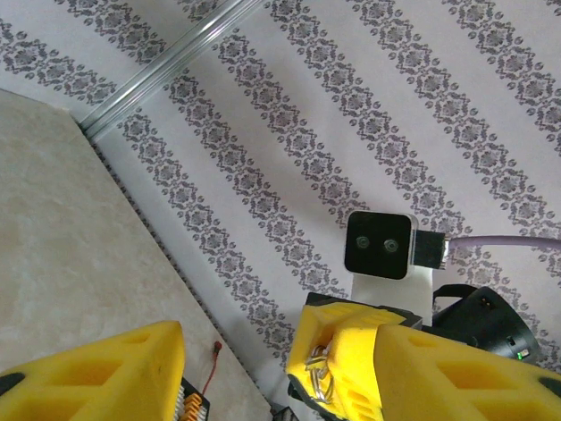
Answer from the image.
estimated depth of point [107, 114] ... 0.745 metres.
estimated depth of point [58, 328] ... 0.378 metres.
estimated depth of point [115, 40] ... 0.608 metres.
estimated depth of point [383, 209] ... 0.692 metres.
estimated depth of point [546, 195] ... 0.650 metres.
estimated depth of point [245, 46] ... 0.721 metres.
